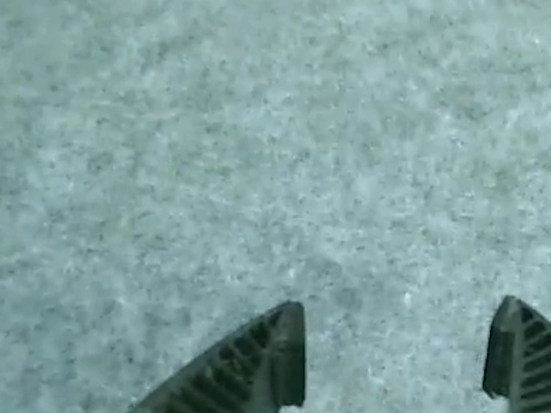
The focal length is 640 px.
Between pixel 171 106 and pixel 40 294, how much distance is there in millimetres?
56

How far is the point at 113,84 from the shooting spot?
0.17 m

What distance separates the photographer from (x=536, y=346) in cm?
10.7

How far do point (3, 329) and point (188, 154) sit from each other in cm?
5.9

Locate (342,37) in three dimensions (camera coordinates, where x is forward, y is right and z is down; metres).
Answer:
(0.176, 0.018, -0.047)

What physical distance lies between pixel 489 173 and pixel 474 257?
2.3 centimetres

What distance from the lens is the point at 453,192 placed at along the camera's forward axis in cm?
16.4

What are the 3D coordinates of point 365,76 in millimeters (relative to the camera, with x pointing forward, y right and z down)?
(173, 24, -36)

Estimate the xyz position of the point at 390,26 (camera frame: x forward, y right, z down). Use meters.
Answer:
(0.177, 0.032, -0.050)

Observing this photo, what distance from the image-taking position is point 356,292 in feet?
0.52

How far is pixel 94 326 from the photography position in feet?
0.52

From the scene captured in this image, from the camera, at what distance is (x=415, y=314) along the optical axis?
0.514 ft

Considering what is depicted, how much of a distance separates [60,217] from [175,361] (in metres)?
0.05

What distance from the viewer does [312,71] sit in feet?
0.57

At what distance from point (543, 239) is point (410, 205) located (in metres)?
0.04

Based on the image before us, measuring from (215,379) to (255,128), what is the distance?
0.08m

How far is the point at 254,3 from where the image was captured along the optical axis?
180mm

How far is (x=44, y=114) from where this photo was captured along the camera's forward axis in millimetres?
174
